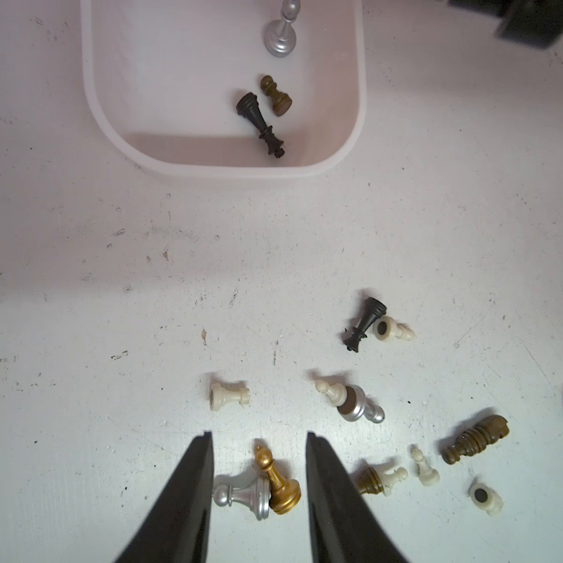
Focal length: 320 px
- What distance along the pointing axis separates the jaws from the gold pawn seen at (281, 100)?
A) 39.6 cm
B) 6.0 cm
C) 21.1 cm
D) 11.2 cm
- C) 21.1 cm
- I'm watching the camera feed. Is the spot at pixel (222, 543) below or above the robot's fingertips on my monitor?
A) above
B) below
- B) below
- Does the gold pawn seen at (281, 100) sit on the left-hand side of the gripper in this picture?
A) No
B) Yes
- A) No
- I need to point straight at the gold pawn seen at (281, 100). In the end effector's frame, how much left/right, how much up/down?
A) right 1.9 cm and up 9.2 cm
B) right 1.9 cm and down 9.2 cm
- A) right 1.9 cm and up 9.2 cm
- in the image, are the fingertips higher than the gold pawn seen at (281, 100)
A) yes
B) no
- B) no
